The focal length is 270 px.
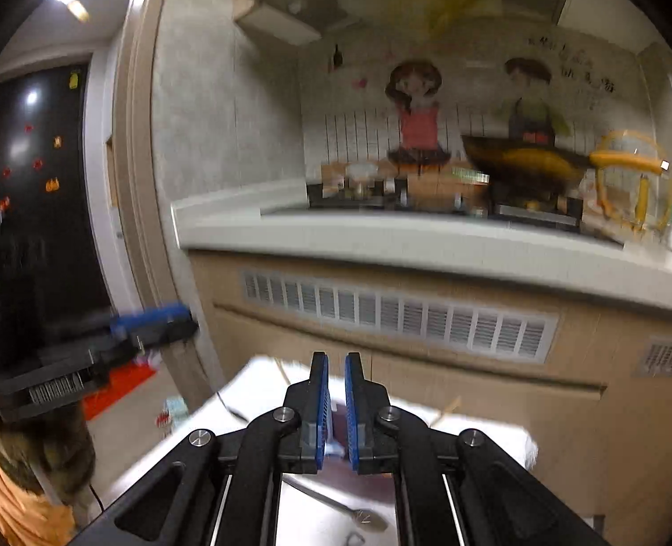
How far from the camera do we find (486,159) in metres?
0.454

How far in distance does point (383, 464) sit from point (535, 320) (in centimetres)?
35.5

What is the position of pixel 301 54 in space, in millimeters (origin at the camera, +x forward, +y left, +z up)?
(864, 141, 911)

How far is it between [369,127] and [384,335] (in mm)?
759

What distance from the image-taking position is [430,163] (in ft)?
2.681

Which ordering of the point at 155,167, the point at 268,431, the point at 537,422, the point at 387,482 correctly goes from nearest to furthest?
the point at 268,431
the point at 387,482
the point at 537,422
the point at 155,167

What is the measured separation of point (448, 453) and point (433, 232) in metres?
0.290

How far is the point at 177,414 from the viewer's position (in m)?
0.930

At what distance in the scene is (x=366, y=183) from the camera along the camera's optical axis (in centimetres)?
67.1

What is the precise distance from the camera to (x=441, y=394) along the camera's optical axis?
1.372ft

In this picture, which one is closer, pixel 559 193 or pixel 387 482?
pixel 387 482

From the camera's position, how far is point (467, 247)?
0.995ft

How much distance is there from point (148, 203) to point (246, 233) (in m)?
0.293

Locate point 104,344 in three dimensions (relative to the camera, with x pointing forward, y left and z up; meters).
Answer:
(0.097, 0.116, -0.034)

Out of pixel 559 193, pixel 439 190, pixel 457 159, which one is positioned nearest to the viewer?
pixel 559 193

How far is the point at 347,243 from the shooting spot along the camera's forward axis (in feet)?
1.266

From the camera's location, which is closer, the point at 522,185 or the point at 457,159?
the point at 522,185

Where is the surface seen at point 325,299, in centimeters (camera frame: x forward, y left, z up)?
(47.0, 1.8, -4.6)

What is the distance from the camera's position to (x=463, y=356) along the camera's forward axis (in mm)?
376

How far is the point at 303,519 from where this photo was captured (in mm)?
259

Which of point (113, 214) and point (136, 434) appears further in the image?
point (113, 214)

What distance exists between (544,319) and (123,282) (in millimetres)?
2174

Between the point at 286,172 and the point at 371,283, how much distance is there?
70.9 cm
